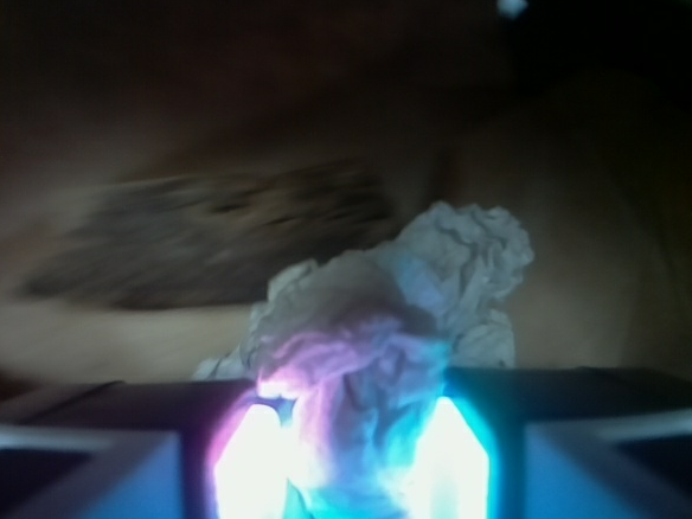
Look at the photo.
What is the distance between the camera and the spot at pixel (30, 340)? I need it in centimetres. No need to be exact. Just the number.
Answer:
7
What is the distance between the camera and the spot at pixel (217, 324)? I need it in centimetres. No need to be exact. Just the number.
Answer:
8
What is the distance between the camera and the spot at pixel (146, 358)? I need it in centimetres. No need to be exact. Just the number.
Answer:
8
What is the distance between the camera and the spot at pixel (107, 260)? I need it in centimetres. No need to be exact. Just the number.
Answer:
8
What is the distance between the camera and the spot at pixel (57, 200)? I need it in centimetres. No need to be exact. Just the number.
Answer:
7
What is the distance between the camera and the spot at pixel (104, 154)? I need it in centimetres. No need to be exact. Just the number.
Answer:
7
